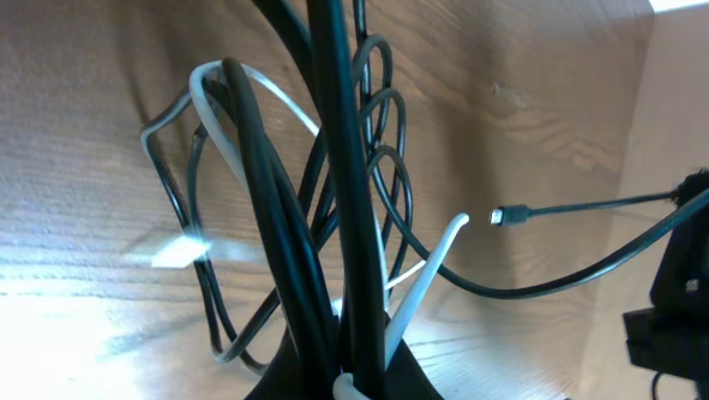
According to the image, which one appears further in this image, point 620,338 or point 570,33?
point 620,338

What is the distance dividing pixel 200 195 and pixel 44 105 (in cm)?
8.9

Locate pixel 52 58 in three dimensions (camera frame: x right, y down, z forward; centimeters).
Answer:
(-14.3, -6.7, 17.9)

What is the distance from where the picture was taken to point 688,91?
73.6 cm

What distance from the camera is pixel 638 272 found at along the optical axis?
779mm

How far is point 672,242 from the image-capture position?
0.770 ft

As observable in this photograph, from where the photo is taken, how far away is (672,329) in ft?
0.70

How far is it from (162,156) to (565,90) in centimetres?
55.2

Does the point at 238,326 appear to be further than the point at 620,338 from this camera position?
No

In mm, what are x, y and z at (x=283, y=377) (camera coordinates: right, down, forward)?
(-12, 30, 65)

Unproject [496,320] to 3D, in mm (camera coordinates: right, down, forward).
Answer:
(192, 163, 532)

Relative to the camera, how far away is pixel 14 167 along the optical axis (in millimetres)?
177

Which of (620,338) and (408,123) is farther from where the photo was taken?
(620,338)

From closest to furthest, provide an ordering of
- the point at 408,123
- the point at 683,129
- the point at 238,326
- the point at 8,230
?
the point at 8,230 < the point at 238,326 < the point at 408,123 < the point at 683,129

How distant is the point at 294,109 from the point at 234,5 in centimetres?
7.4

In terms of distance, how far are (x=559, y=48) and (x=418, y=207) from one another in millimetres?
338

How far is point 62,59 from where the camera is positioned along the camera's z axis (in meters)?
0.18

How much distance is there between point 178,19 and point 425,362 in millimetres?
398

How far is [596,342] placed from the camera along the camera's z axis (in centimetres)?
83.2

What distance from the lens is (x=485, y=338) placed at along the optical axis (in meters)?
0.52

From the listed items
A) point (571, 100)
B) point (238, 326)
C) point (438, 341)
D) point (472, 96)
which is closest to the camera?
point (238, 326)

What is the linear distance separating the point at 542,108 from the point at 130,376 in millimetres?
535

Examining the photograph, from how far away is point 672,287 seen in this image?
22.8 cm
